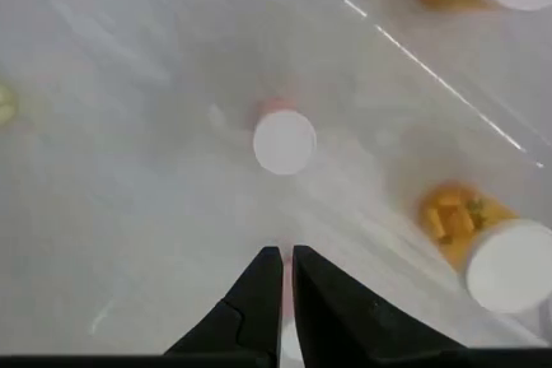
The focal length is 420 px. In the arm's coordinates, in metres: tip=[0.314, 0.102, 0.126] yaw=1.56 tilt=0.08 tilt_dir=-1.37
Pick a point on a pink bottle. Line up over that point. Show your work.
Pink bottle: at (284, 139)
Where the gripper would land: (288, 148)
Error right in the image ≈ -0.003 m
Error up in the image ≈ 0.019 m
Image right, in the arm's axes = (cos(yaw), sin(yaw)) = (cos(1.56), sin(1.56)) = (0.011, 1.000)
Image up, in the arm's axes = (-sin(yaw), cos(yaw)) = (-1.000, 0.011)
Move = error right · image right + error up · image up = -0.003 · (0.011, 1.000) + 0.019 · (-1.000, 0.011) = (-0.019, -0.003) m
New position = tip + move = (0.314, 0.102) + (-0.019, -0.003) = (0.295, 0.099) m
Length of the move = √((-0.019)² + (-0.003)²) = 0.019 m
Lined up already (within 0.02 m)? 0.019 < 0.02, so yes
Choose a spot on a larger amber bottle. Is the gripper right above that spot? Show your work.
Larger amber bottle: at (491, 247)
Where the gripper would land: (288, 148)
Error right in the image ≈ 0.084 m
Error up in the image ≈ -0.025 m
Image right, in the arm's axes = (cos(yaw), sin(yaw)) = (cos(1.56), sin(1.56)) = (0.011, 1.000)
Image up, in the arm's axes = (-sin(yaw), cos(yaw)) = (-1.000, 0.011)
Move = error right · image right + error up · image up = 0.084 · (0.011, 1.000) + (-0.025) · (-1.000, 0.011) = (0.026, 0.084) m
New position = tip + move = (0.314, 0.102) + (0.026, 0.084) = (0.340, 0.186) m
Length of the move = √(0.026² + 0.084²) = 0.088 m
Lined up (within 0.02 m)? 0.088 ≥ 0.02, so no
